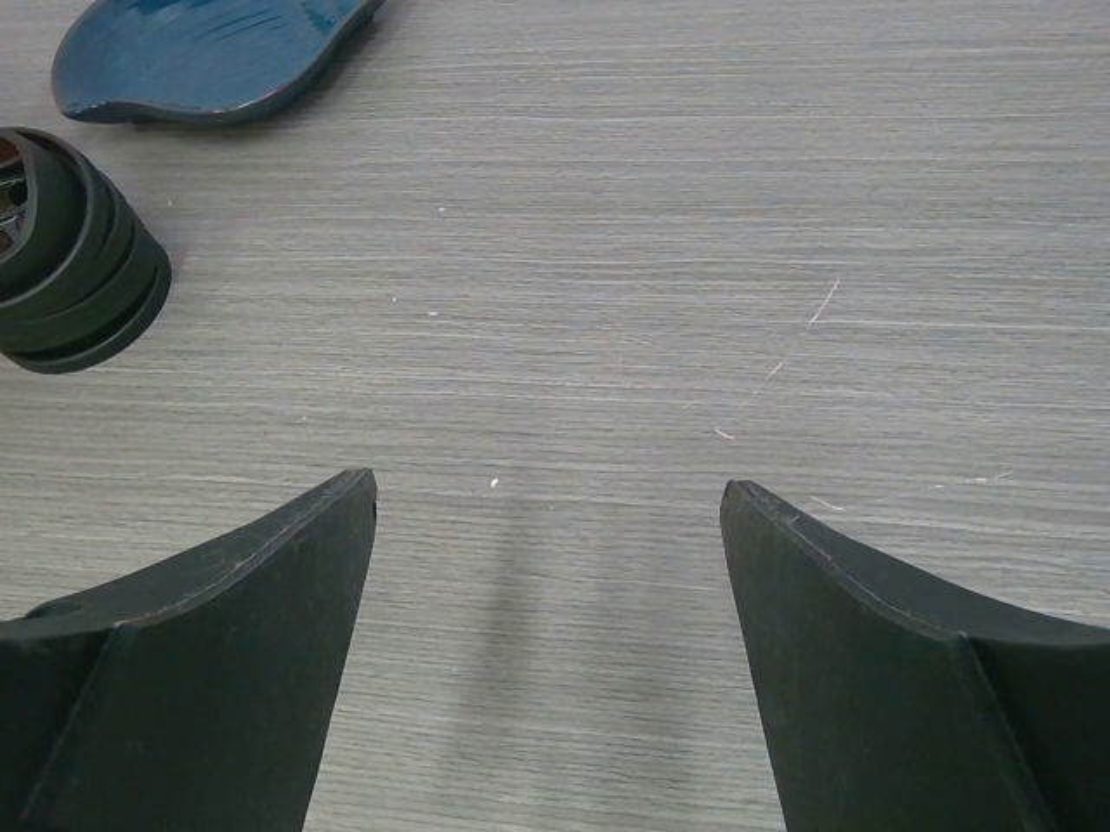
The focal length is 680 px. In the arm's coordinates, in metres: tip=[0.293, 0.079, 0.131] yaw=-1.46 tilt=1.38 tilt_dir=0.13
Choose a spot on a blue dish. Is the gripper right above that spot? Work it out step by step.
Blue dish: pixel (195, 61)
Where the gripper would land: (586, 614)
Gap right in the image ≈ -0.226 m
Gap up in the image ≈ 0.320 m
Image right, in the arm's axes = (cos(yaw), sin(yaw)) = (cos(-1.46), sin(-1.46)) = (0.111, -0.994)
Image up, in the arm's axes = (-sin(yaw), cos(yaw)) = (0.994, 0.111)
Move = gap right × image right + gap up × image up = -0.226 × (0.111, -0.994) + 0.320 × (0.994, 0.111) = (0.293, 0.260) m
Goal = tip + move = (0.293, 0.079) + (0.293, 0.260) = (0.586, 0.339) m
Length of the move = √(0.293² + 0.260²) = 0.392 m
Lined up (within 0.02 m)? 0.392 ≥ 0.02, so no
